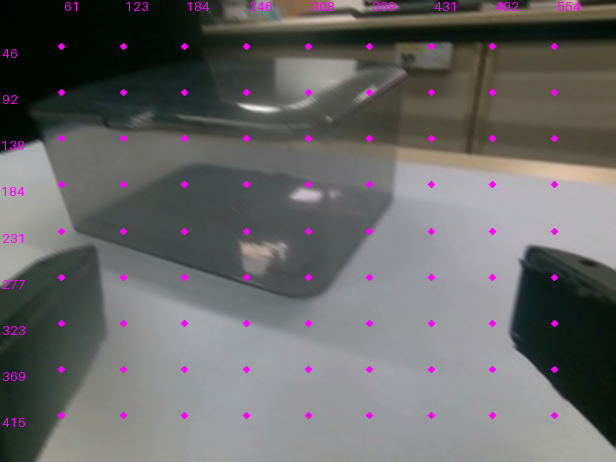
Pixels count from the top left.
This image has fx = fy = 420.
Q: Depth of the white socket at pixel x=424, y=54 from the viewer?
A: From the viewpoint of this photo, the white socket at pixel x=424, y=54 is 136.5 cm away.
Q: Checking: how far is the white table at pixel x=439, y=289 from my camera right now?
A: The white table at pixel x=439, y=289 sits 24.9 cm from the camera.
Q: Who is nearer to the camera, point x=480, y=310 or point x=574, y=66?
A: Comparing how far point x=480, y=310 and point x=574, y=66 are from the camera, the nearer is point x=480, y=310.
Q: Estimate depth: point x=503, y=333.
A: The z-distance from the camera to point x=503, y=333 is 21.6 cm.
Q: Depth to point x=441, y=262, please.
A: In camera coordinates, point x=441, y=262 has a depth of 27.2 cm.
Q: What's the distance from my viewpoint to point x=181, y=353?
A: Point x=181, y=353 sits 20.9 cm from the camera.
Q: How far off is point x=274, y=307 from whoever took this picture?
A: From the viewpoint of this photo, point x=274, y=307 is 23.9 cm away.
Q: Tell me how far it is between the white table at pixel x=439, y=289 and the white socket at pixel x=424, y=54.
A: The distance from the white table at pixel x=439, y=289 to the white socket at pixel x=424, y=54 is 129.8 cm.
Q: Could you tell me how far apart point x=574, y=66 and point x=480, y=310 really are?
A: The distance of point x=574, y=66 from point x=480, y=310 is about 133.9 cm.
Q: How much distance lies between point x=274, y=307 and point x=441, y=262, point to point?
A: Measured point to point, point x=274, y=307 and point x=441, y=262 are 11.1 cm apart.
